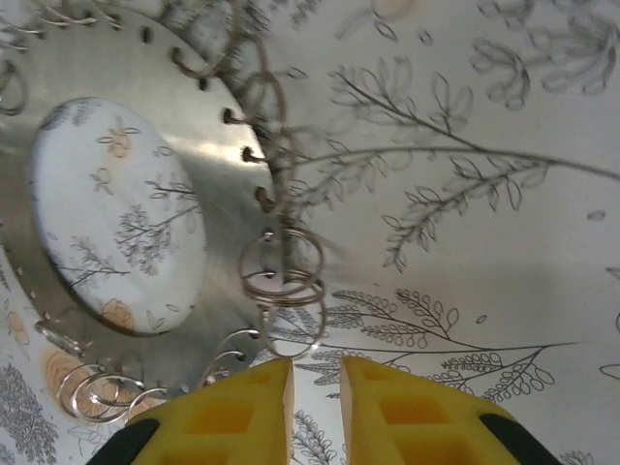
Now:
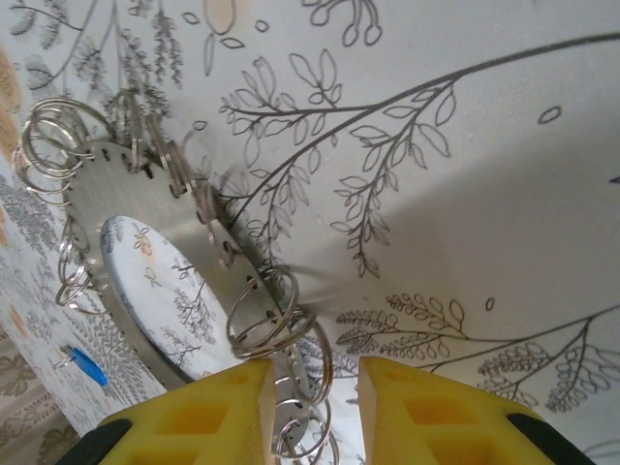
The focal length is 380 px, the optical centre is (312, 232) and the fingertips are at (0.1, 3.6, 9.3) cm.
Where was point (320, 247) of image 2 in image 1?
[358, 229]
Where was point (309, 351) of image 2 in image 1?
[282, 313]
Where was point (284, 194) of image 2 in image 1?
[352, 173]
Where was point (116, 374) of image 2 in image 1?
out of view
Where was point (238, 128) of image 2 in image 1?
[340, 98]
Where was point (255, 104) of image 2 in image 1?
[374, 90]
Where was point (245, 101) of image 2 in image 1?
[365, 82]
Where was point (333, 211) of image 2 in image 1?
[393, 207]
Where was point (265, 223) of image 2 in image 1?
[312, 188]
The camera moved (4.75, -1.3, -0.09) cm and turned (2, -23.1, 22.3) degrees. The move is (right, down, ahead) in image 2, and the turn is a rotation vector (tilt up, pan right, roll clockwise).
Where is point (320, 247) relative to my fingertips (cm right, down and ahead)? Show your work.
Same point in image 1: (358, 229)
Lens distortion: small
With the camera's turn undone = (358, 229) rotated by (-2, 23.1, -22.3) degrees = (524, 190)
Disparity in x = 524 - 320 = 204 px
Pixels from centre = 524 - 312 = 212 px
Depth = (focal length * move right - pixels from centre * move ahead) / disparity = (380 * 4.75 - 212 * (-0.09)) / 204 = (1805 - (-19.08)) / 204 = 1824.08 / 204 = 8.9 cm
Right of the camera = (x - centre x) * depth / focal length = (320 - 312) * 8.9 / 380 = 0.2 cm
Down from the camera = (y - centre y) * depth / focal length = (247 - 232) * 8.9 / 380 = 0.4 cm
From the fingertips = (right, down, depth) - fingertips = (0.2, 0.4, 8.9) - (0.1, 3.6, 9.3) = (0.1, -3.2, -0.4) cm
Would the fingertips close on that exact spot? no
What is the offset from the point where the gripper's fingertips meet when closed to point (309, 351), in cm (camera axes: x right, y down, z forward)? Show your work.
Same point in image 1: (282, 313)
Lens distortion: small
With the camera's turn undone = (282, 313) rotated by (-2, 23.1, -22.3) degrees = (476, 307)
Disparity in x = 476 - 309 = 167 px
Pixels from centre = 476 - 312 = 164 px
Depth = (focal length * move right - pixels from centre * move ahead) / disparity = (380 * 4.75 - 164 * (-0.09)) / 167 = (1805 - (-14.76)) / 167 = 1819.76 / 167 = 10.9 cm
Right of the camera = (x - centre x) * depth / focal length = (309 - 312) * 10.9 / 380 = -0.1 cm
Down from the camera = (y - centre y) * depth / focal length = (351 - 232) * 10.9 / 380 = 3.4 cm
From the fingertips = (right, down, depth) - fingertips = (-0.1, 3.4, 10.9) - (0.1, 3.6, 9.3) = (-0.2, -0.2, 1.6) cm
Would the fingertips close on that exact spot? maybe
